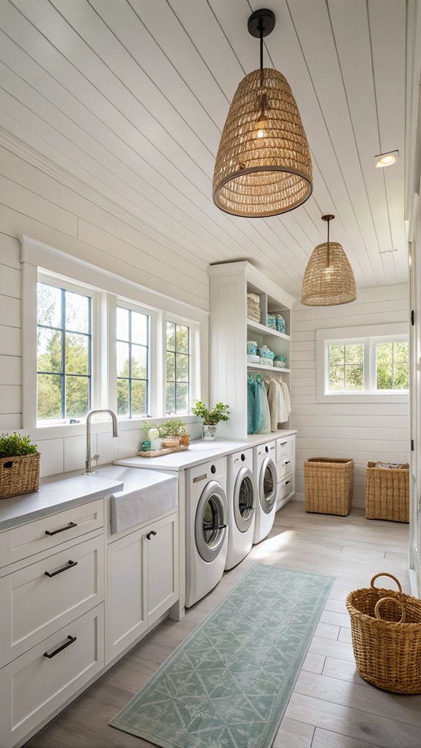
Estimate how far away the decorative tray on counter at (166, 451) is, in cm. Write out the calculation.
Opposite edges: (138, 456), (188, 446)
True size ≈ 35.6 cm
Size in pixels = √((188 − 138)² + (456 − 446)²) = 51 px
Focal length ≈ 430 px
Depth = focal length × true size / size in pixels = 430 × 35.6 / 51 = 300.2 cm
